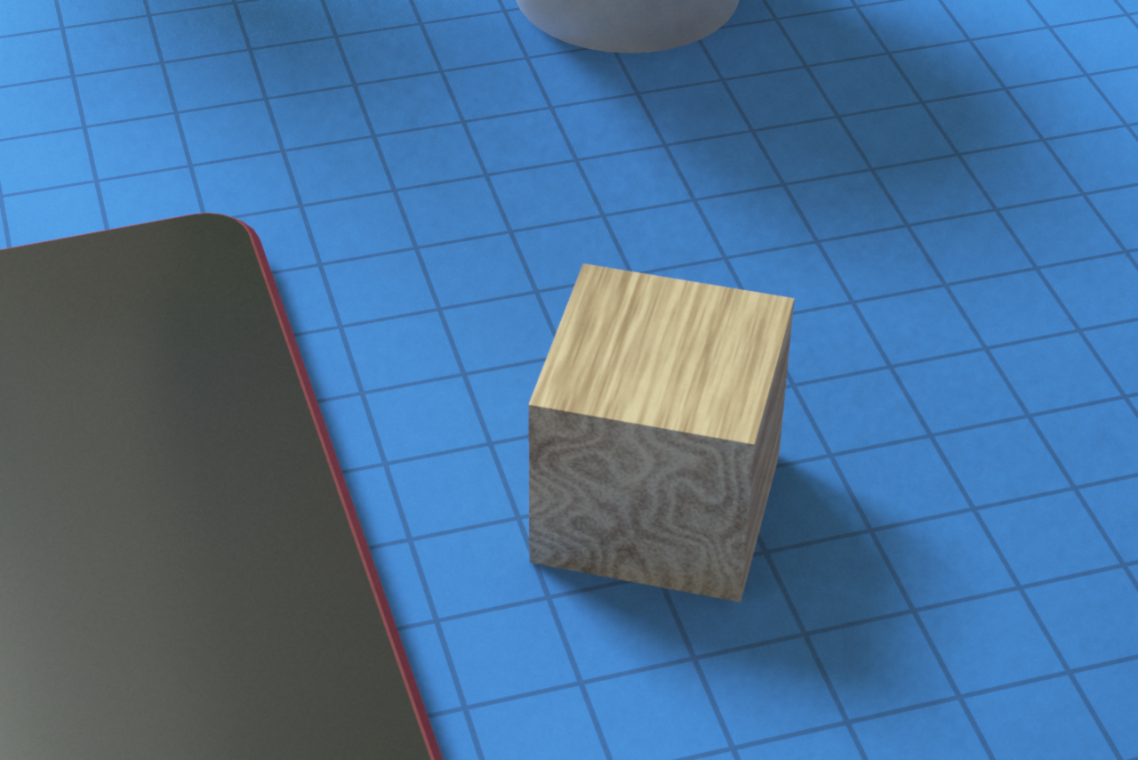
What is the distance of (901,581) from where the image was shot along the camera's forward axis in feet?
1.21

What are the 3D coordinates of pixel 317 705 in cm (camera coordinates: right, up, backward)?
(-3.7, -4.8, -33.8)

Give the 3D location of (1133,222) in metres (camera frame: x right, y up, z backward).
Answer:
(0.108, 0.030, -0.438)

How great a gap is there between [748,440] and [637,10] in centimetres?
15.4

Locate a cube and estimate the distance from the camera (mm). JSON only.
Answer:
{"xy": [658, 431], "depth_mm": 345}

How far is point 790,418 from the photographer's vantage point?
0.40m

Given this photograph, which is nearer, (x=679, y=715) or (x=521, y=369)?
(x=679, y=715)

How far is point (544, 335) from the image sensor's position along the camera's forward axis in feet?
1.35

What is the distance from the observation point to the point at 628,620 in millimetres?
362

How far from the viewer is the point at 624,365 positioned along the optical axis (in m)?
0.35

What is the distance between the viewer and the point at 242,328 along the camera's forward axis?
40.0 cm

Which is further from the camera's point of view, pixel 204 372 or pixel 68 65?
pixel 68 65

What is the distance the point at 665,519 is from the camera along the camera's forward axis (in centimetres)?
35.7

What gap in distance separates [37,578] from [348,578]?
48 millimetres

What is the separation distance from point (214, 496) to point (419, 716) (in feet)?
0.19

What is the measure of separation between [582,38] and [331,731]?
7.60 inches

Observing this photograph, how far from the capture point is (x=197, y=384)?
39.0 cm

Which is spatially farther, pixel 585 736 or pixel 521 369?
pixel 521 369
